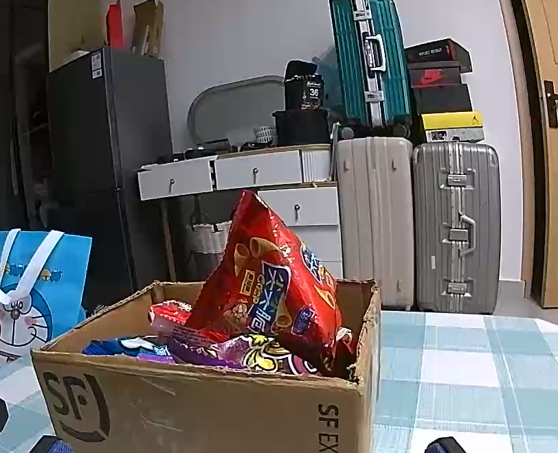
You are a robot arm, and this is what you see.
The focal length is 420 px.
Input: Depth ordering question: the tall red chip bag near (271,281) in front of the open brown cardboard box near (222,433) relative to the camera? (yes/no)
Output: no
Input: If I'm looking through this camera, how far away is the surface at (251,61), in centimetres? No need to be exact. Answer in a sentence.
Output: In this image, the depth of the surface at (251,61) is roughly 245 cm.
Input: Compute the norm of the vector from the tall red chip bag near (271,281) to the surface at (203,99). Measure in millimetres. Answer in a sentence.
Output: The distance from the tall red chip bag near (271,281) to the surface at (203,99) is 2525 mm.
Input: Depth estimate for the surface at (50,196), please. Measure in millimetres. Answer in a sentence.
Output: The depth of the surface at (50,196) is 2632 mm.
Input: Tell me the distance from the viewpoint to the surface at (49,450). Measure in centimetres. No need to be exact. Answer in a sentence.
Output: The surface at (49,450) appears at a camera distance of 8 cm.
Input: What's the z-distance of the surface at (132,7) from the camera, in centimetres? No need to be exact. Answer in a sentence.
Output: The range from the camera to the surface at (132,7) is 264 cm.
